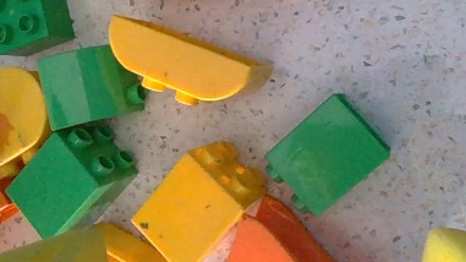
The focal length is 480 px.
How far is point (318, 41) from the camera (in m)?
0.201
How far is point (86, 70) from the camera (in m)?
0.205
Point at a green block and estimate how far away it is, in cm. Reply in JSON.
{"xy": [334, 148], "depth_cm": 18.3}
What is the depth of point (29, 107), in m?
0.206
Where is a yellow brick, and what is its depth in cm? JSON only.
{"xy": [207, 191], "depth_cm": 18.1}
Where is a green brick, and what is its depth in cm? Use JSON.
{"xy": [78, 173], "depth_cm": 19.8}
